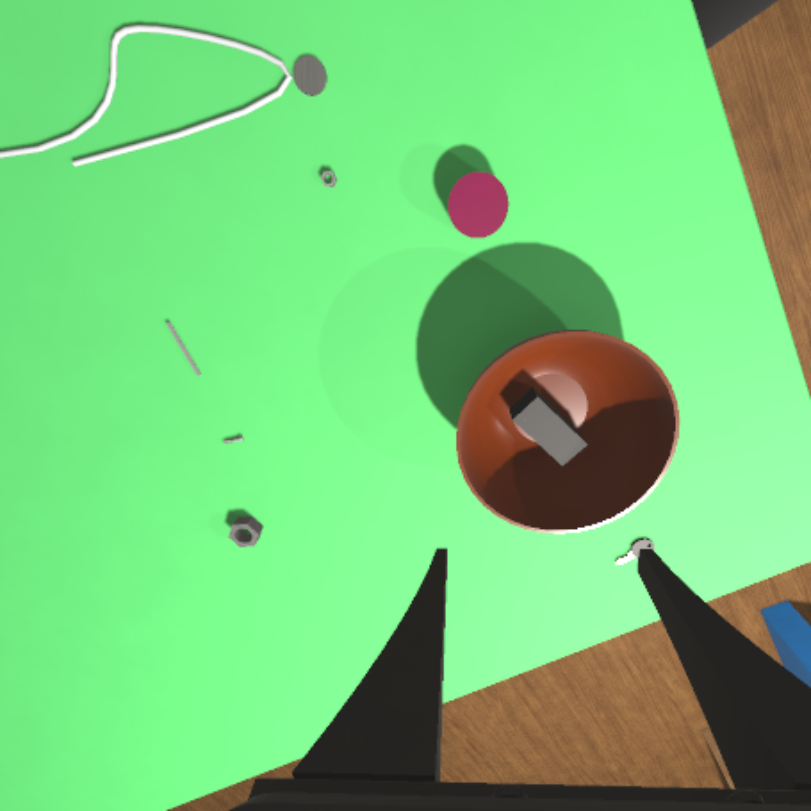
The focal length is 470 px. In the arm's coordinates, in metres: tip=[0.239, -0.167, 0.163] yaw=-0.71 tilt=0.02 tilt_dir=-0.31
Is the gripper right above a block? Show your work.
Block: at (548, 426)
Spot straight below the gripper: (491, 370)
Gap right in the picture ≈ 0.051 m
Gap up in the picture ≈ -0.059 m
Picture right, in the arm's axes = (cos(yaw), sin(yaw)) = (cos(-0.71), sin(-0.71)) = (0.758, -0.652)
Picture up, in the arm's axes = (-sin(yaw), cos(yaw)) = (0.652, 0.758)
Move = gap right * picture right + gap up * picture up = 0.051 * (0.758, -0.652) + (-0.059) * (0.652, 0.758) = (0.000, -0.078) m
Goal = tip + move = (0.239, -0.167) + (0.000, -0.078) = (0.239, -0.245) m
Distance to move = sqrt(0.000^2 + (-0.078)^2) = 0.078 m
Lined up (within 0.02 m)? 0.078 >= 0.02, so no
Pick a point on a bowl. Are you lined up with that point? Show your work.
Bowl: at (596, 405)
Spot straight below the gripper: (491, 370)
Gap right in the picture ≈ 0.095 m
Gap up in the picture ≈ -0.051 m
Picture right, in the arm's axes = (cos(yaw), sin(yaw)) = (cos(-0.71), sin(-0.71)) = (0.758, -0.652)
Picture up, in the arm's axes = (-sin(yaw), cos(yaw)) = (0.652, 0.758)
Move = gap right * picture right + gap up * picture up = 0.095 * (0.758, -0.652) + (-0.051) * (0.652, 0.758) = (0.039, -0.101) m
Goal = tip + move = (0.239, -0.167) + (0.039, -0.101) = (0.278, -0.268) m
Distance to move = sqrt(0.039^2 + (-0.101)^2) = 0.108 m
Lined up (within 0.02 m)? 0.108 >= 0.02, so no
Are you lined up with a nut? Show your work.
Nut: at (241, 535)
Spot straight below the gripper: (491, 370)
Gap right in the picture ≈ -0.234 m
Gap up in the picture ≈ -0.183 m
Picture right, in the arm's axes = (cos(yaw), sin(yaw)) = (cos(-0.71), sin(-0.71)) = (0.758, -0.652)
Picture up, in the arm's axes = (-sin(yaw), cos(yaw)) = (0.652, 0.758)
Move = gap right * picture right + gap up * picture up = -0.234 * (0.758, -0.652) + (-0.183) * (0.652, 0.758) = (-0.297, 0.014) m
Goal = tip + move = (0.239, -0.167) + (-0.297, 0.014) = (-0.058, -0.153) m
Distance to move = sqrt((-0.297)^2 + 0.014^2) = 0.297 m
Lined up (within 0.02 m)? 0.297 >= 0.02, so no
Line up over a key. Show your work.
Key: at (635, 549)
Spot straight below the gripper: (491, 370)
Gap right in the picture ≈ 0.151 m
Gap up in the picture ≈ -0.204 m
Picture right, in the arm's axes = (cos(yaw), sin(yaw)) = (cos(-0.71), sin(-0.71)) = (0.758, -0.652)
Picture up, in the arm's axes = (-sin(yaw), cos(yaw)) = (0.652, 0.758)
Move = gap right * picture right + gap up * picture up = 0.151 * (0.758, -0.652) + (-0.204) * (0.652, 0.758) = (-0.019, -0.253) m
Goal = tip + move = (0.239, -0.167) + (-0.019, -0.253) = (0.220, -0.420) m
Distance to move = sqrt((-0.019)^2 + (-0.253)^2) = 0.254 m
Lined up before moving (within 0.02 m)? 0.254 >= 0.02, so no
